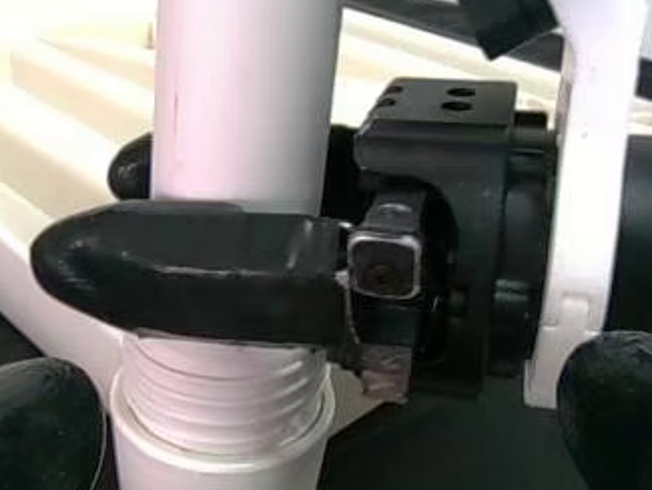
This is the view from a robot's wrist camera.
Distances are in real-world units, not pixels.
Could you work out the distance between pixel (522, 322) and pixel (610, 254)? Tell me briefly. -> approx 1.8 centimeters
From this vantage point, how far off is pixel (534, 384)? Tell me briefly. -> Roughly 14.1 centimeters.
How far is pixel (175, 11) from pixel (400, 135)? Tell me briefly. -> roughly 4.4 centimeters
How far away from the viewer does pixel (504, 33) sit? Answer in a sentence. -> It's 13.3 centimeters away.
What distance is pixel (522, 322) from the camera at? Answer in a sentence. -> That's 13.8 centimeters.
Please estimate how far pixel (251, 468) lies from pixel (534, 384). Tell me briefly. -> Somewhere around 6.1 centimeters.
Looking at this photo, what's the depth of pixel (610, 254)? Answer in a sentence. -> The depth is 13.2 centimeters.
